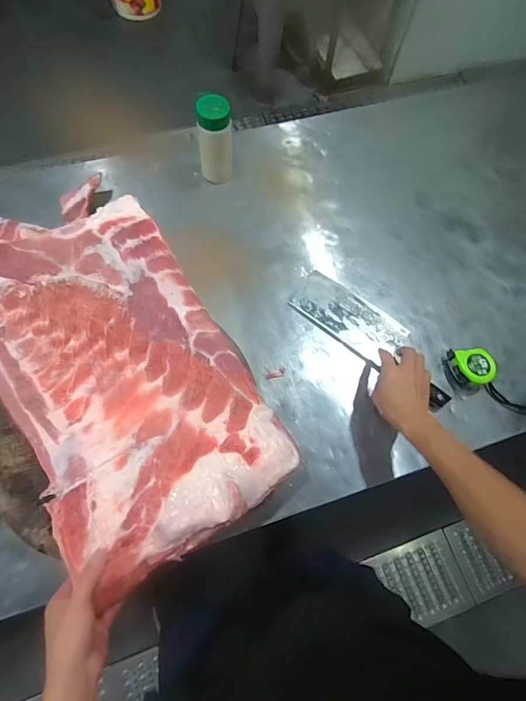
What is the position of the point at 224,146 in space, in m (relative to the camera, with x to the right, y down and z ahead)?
(-0.074, -0.394, 0.746)

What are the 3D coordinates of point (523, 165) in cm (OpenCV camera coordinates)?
(61.8, -43.9, 91.8)

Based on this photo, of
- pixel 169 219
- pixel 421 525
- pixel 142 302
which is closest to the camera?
pixel 142 302

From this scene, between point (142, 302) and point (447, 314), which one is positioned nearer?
point (142, 302)

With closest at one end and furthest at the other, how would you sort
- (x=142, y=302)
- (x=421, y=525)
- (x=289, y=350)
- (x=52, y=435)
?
(x=52, y=435) → (x=142, y=302) → (x=289, y=350) → (x=421, y=525)

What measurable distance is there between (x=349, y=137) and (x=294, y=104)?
1.357 metres

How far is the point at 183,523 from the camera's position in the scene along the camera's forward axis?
0.471m

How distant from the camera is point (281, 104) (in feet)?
6.396

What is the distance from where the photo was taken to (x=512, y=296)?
767 mm

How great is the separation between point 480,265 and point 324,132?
45.8 centimetres

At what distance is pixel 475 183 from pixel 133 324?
82.1 cm

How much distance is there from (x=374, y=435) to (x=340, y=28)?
2001mm

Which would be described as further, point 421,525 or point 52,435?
point 421,525

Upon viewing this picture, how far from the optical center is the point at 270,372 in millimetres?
691

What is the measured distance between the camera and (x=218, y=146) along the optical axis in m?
0.733

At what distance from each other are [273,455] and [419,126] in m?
0.825

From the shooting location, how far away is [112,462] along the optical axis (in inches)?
20.01

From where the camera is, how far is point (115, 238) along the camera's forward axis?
642mm

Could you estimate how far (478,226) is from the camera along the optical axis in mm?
832

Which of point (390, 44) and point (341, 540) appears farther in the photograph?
point (390, 44)

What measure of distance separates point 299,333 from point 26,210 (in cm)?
65.2

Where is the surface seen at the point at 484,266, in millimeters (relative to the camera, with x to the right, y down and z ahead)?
(453, -172, 793)

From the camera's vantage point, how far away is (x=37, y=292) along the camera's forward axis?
0.598m
